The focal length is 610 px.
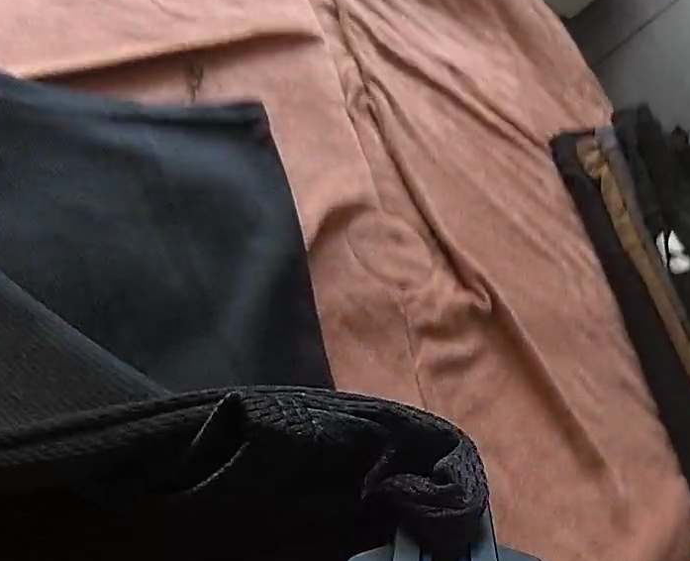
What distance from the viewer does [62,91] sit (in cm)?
27.2

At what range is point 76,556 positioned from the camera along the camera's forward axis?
0.152 m

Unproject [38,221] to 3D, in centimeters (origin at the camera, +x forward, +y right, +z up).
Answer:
(23.0, -12.9, 2.7)

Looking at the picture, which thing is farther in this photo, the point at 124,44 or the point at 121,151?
the point at 124,44

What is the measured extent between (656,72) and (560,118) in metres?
1.019

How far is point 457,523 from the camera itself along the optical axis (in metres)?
0.093

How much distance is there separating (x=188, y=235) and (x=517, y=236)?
0.831 feet

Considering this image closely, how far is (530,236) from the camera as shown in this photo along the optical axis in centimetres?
43.8

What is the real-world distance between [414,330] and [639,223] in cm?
25.1

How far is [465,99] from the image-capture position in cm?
49.5

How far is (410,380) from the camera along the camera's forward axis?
0.310 meters

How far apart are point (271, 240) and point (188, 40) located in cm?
16.7

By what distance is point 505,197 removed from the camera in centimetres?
44.8

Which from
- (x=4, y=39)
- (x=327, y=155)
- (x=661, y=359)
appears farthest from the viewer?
(x=661, y=359)

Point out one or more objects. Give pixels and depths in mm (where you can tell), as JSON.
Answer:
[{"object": "black garment", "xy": [18, 270]}, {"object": "brown blanket", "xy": [454, 208], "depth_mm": 403}]

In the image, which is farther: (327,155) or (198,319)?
(327,155)

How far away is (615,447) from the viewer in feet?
1.208

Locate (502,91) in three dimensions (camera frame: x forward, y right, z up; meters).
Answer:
(0.553, 0.146, 0.185)
